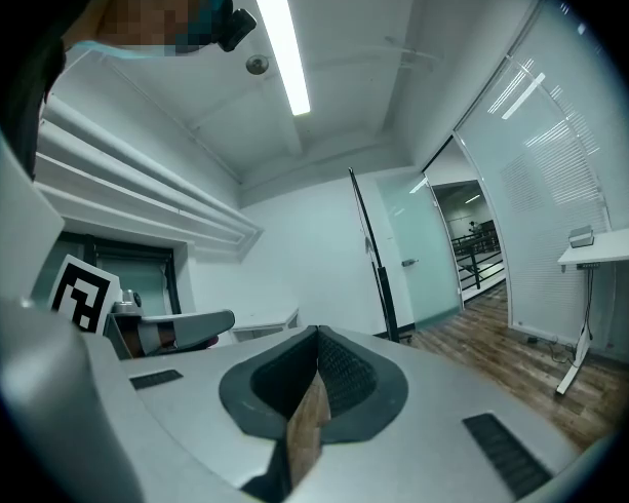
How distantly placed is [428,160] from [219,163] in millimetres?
3278

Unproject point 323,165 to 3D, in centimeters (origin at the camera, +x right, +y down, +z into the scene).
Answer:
(15.6, -146.6, 245.1)

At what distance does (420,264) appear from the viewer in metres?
1.962

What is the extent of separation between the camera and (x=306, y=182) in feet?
8.001

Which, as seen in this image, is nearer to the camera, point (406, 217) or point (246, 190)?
point (406, 217)

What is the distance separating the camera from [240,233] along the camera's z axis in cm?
227.6

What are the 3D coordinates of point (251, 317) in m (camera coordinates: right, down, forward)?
(-0.877, 0.928, 2.001)

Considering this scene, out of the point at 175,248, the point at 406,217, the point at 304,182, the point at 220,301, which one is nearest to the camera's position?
the point at 175,248

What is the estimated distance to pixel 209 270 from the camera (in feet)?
5.681

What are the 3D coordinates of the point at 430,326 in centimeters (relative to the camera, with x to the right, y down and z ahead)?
(168.0, 110.0, 181.5)

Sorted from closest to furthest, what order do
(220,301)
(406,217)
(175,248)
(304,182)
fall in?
(175,248) → (220,301) → (406,217) → (304,182)

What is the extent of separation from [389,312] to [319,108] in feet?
8.832

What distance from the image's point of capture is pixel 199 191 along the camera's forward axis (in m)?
1.108

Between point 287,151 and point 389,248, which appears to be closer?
point 389,248

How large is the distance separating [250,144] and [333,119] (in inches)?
55.54

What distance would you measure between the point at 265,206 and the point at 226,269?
1148mm

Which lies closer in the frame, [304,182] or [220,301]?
[220,301]

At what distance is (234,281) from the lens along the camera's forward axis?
213.9 cm

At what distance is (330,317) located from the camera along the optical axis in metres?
2.076

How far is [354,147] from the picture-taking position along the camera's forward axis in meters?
2.418

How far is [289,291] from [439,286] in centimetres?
220.9

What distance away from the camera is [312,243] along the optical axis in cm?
222.0

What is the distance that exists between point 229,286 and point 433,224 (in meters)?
3.125
